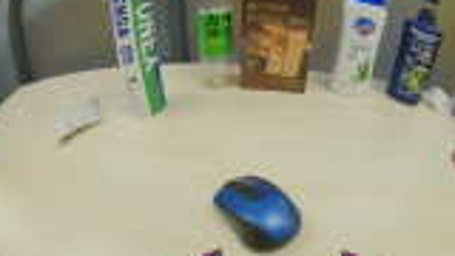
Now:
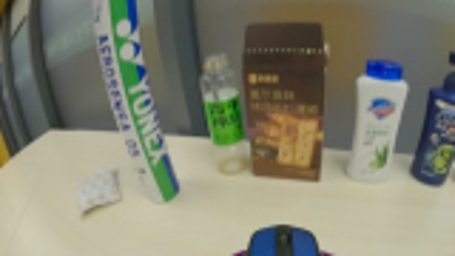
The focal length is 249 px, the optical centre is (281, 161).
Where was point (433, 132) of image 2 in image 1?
[408, 55]
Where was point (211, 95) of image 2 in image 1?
[205, 11]
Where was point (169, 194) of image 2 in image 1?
[155, 107]
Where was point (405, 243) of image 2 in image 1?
[391, 143]
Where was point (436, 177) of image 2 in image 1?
[411, 97]
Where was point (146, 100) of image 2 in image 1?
[148, 7]
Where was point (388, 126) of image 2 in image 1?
[369, 44]
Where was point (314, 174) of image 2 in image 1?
[300, 86]
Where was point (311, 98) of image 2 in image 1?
[304, 11]
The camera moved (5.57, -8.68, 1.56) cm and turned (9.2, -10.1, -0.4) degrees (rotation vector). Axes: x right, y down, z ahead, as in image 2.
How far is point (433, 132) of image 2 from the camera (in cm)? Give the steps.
In image 1: (408, 55)
Lens distortion: too large to triangulate
Depth by eye ≈ 35.0 cm
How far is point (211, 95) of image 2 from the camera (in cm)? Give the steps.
In image 1: (205, 11)
Lens distortion: too large to triangulate
Depth by eye ≈ 37.0 cm
